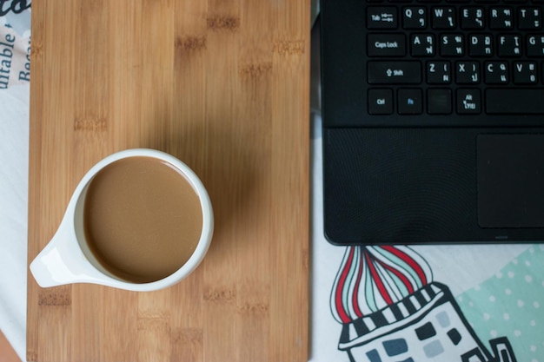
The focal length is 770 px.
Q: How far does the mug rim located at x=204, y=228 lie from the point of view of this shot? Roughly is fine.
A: 0.46 m.
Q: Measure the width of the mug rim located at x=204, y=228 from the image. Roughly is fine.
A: 0.08 m.
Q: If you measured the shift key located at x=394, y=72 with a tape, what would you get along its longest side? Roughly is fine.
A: 0.04 m.
